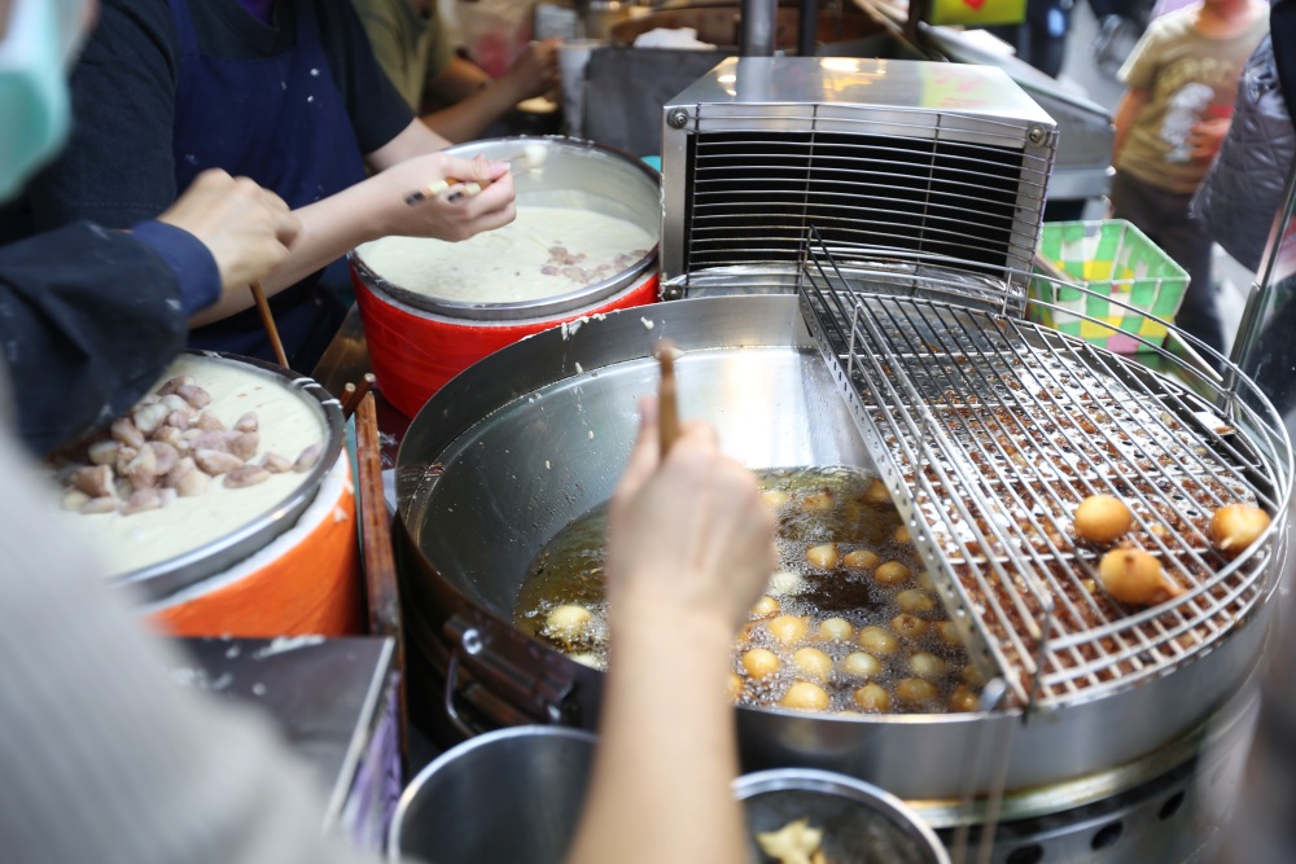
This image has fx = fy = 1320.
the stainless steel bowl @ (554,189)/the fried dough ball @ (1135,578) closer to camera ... fried dough ball
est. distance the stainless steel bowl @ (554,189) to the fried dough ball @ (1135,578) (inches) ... 37.1
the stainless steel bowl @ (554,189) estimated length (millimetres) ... 337
